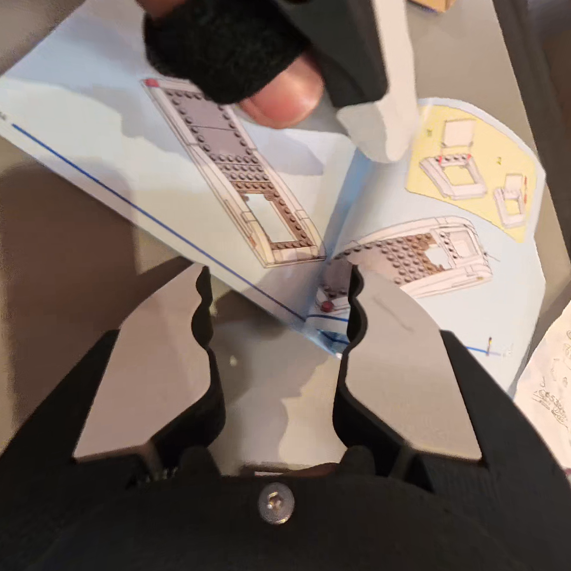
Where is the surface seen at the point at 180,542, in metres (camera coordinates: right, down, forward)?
(-0.015, 0.037, 0.045)

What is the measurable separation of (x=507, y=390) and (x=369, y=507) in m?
0.218

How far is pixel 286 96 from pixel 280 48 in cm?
1.0

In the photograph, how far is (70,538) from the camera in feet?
0.150

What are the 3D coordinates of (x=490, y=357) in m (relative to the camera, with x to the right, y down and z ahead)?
(0.116, 0.040, 0.177)

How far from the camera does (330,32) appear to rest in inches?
2.36

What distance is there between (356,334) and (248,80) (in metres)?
0.076

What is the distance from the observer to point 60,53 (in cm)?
13.4

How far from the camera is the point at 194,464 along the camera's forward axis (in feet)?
0.190

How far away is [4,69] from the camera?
12.8cm

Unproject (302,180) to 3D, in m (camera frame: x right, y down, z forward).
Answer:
(0.010, -0.058, 0.172)

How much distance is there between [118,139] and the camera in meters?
0.139

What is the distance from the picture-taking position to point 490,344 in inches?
6.83

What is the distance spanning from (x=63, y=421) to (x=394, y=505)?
66mm

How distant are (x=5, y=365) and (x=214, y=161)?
123 millimetres

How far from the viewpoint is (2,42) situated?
12.9 cm

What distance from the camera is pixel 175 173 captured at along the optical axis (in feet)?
0.483

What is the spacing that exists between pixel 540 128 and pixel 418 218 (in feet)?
0.724
